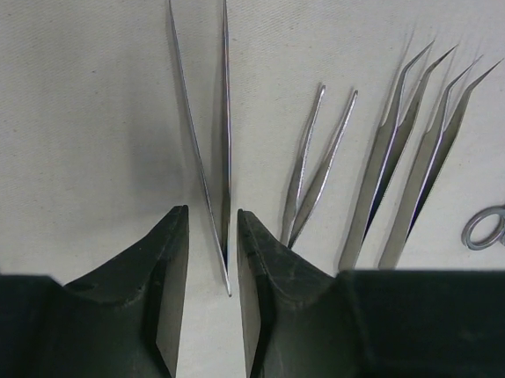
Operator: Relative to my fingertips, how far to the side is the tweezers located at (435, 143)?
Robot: 10.2 cm right.
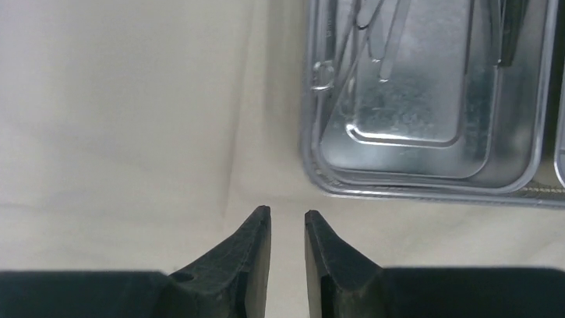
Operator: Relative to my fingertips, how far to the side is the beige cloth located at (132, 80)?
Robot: 11.9 cm left.
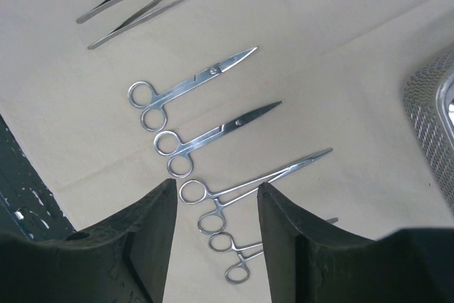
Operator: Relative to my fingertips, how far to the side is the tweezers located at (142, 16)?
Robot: 7.2 cm left.
